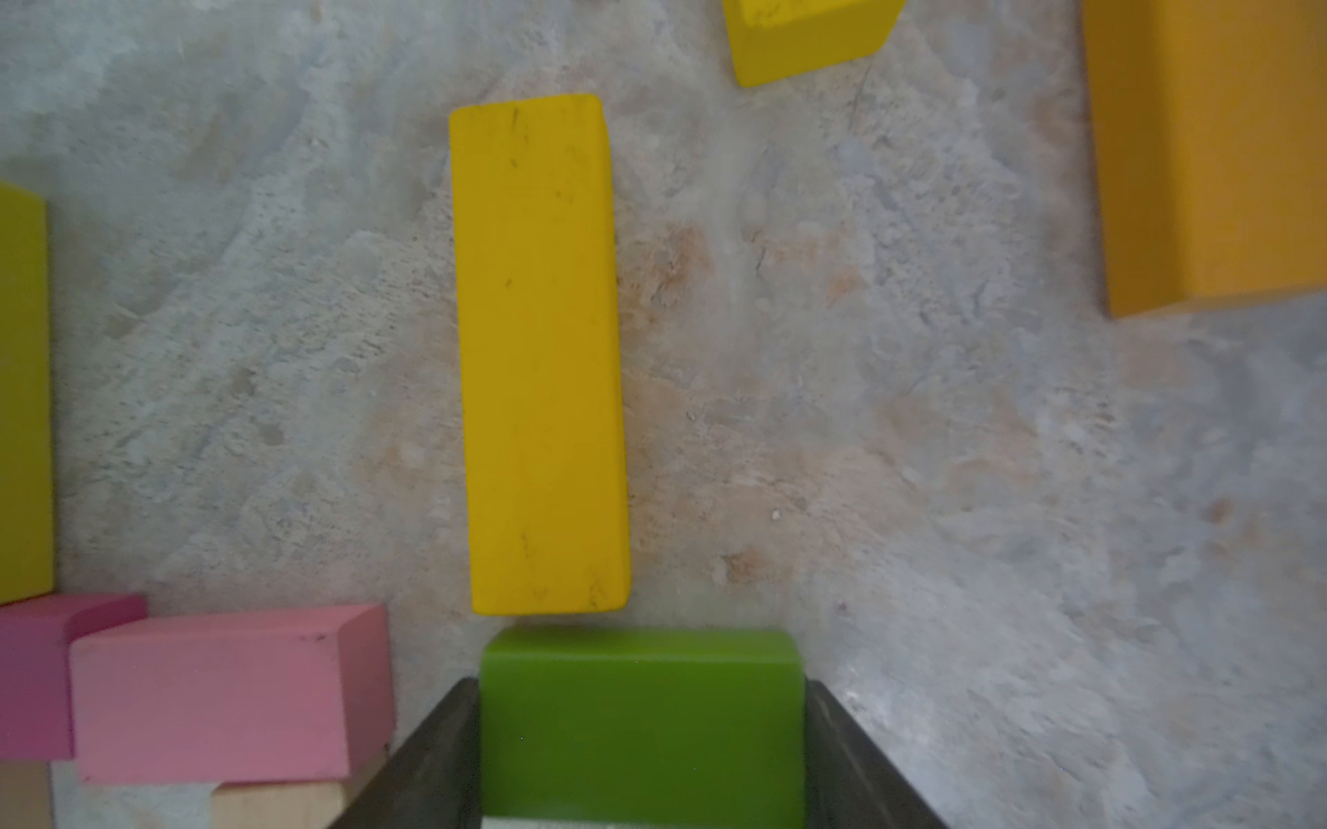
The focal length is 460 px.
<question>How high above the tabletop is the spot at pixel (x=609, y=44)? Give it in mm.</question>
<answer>0 mm</answer>
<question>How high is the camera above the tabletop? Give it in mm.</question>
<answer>92 mm</answer>
